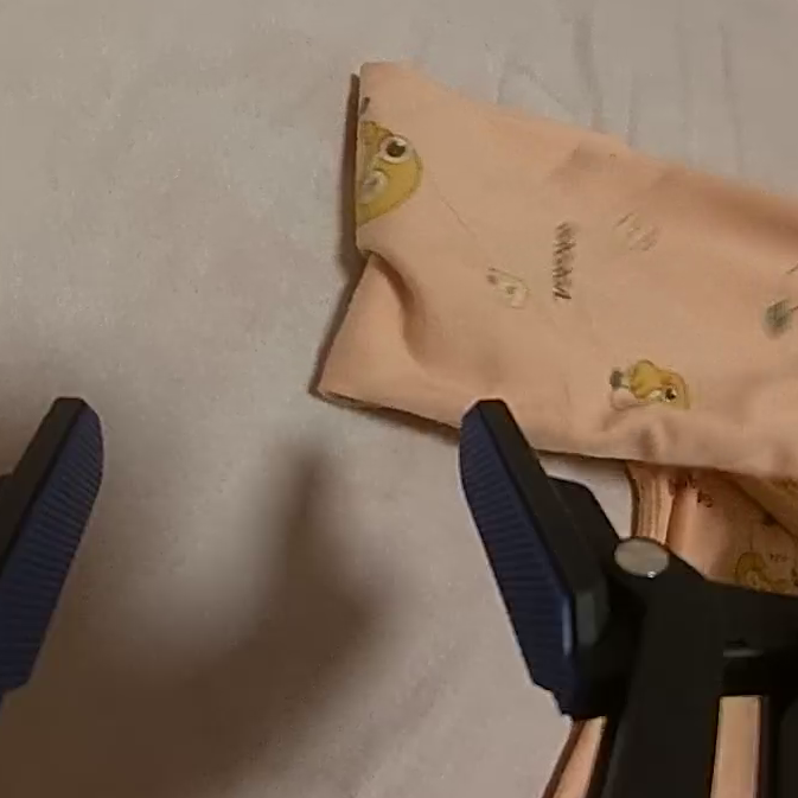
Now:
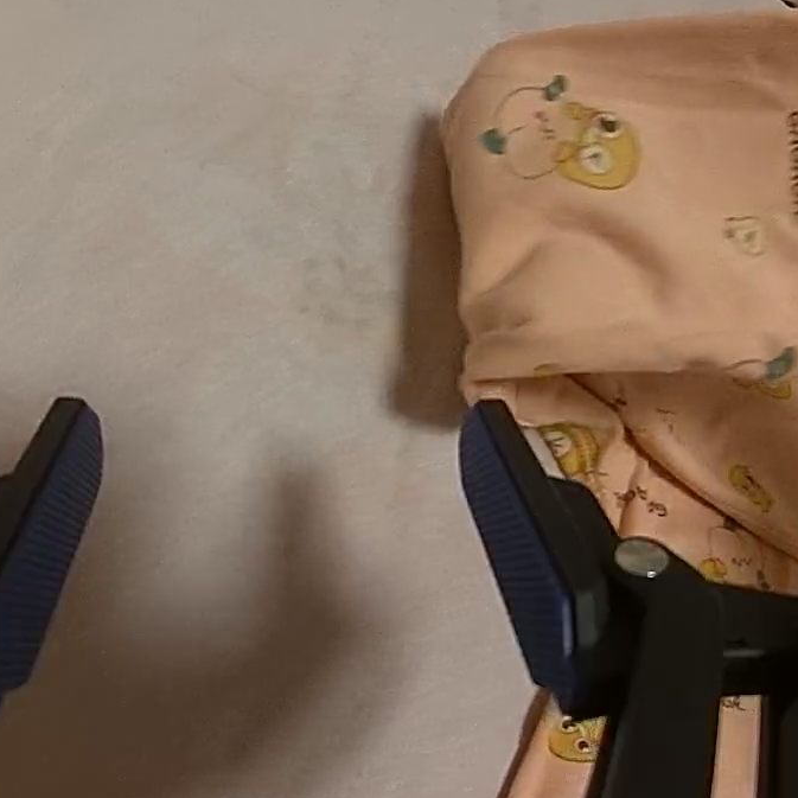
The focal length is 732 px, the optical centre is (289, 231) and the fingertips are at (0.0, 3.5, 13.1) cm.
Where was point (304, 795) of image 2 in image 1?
[358, 774]
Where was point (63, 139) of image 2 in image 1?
[124, 87]
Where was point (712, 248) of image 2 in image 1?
[747, 251]
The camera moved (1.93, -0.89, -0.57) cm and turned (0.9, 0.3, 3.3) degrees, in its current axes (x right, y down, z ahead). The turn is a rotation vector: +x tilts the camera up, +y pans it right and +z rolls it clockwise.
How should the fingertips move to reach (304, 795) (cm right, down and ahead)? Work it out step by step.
Match in image 1: (358, 774)
Lens distortion: too large to triangulate
Estimated depth ≈ 14.2 cm
Right of the camera ≈ 0.4 cm
Down from the camera ≈ 14.0 cm
Offset = (right, down, depth) − fingertips = (0.4, 14.0, 14.2) − (0.0, 3.5, 13.1) = (0.4, 10.5, 1.1) cm
If I closed now, would that point be between the fingertips? no
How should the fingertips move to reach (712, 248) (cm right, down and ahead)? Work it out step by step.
Match in image 1: (747, 251)
Lens distortion: too large to triangulate
Estimated depth ≈ 17.5 cm
Right of the camera ≈ 11.5 cm
Down from the camera ≈ 0.5 cm
Offset = (right, down, depth) − fingertips = (11.5, 0.5, 17.5) − (0.0, 3.5, 13.1) = (11.5, -3.0, 4.4) cm
If I closed now, would that point be between the fingertips? no
